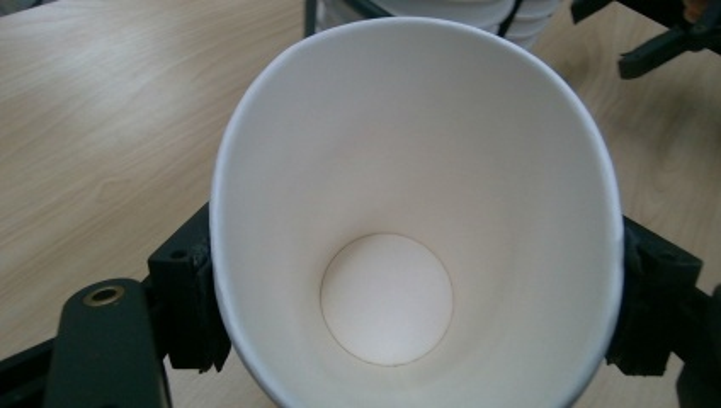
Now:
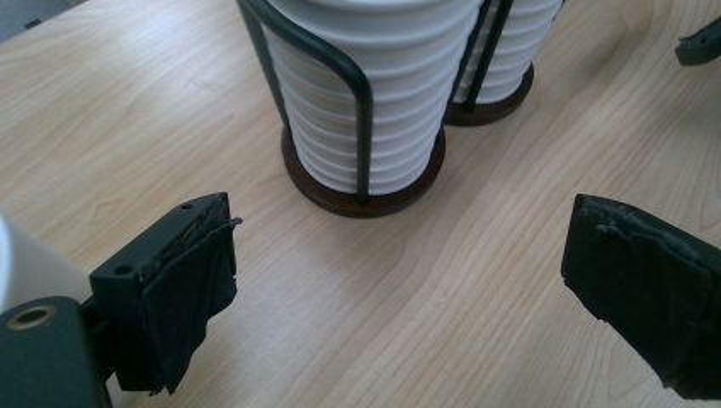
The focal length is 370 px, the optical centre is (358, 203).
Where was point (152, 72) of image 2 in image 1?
[156, 62]
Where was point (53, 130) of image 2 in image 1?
[49, 110]
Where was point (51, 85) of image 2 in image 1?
[45, 68]
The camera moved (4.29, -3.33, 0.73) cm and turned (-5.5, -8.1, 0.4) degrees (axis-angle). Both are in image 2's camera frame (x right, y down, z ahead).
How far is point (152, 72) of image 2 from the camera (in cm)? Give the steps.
Match in image 1: (156, 62)
Lens distortion: small
With the camera's turn undone = (156, 62) rotated by (5.5, 8.1, -0.4) degrees = (212, 32)
Disparity in x = 212 − 152 = 60 px
Pixels from centre = 212 − 358 = -146 px
Depth = (focal length × move right − pixels from centre × move ahead) ÷ disparity = (370 × 4.29 − (-146) × 0.73) ÷ 60 = (1587.3 − (-106.58)) ÷ 60 = 1693.88 ÷ 60 = 28.2 cm
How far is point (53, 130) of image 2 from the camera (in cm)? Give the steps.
Match in image 1: (49, 110)
Lens distortion: small
With the camera's turn undone = (49, 110) rotated by (5.5, 8.1, -0.4) degrees = (121, 84)
Disparity in x = 121 − 53 = 68 px
Pixels from centre = 121 − 358 = -237 px
Depth = (focal length × move right − pixels from centre × move ahead) ÷ disparity = (370 × 4.29 − (-237) × 0.73) ÷ 68 = (1587.3 − (-173.01)) ÷ 68 = 1760.31 ÷ 68 = 25.9 cm
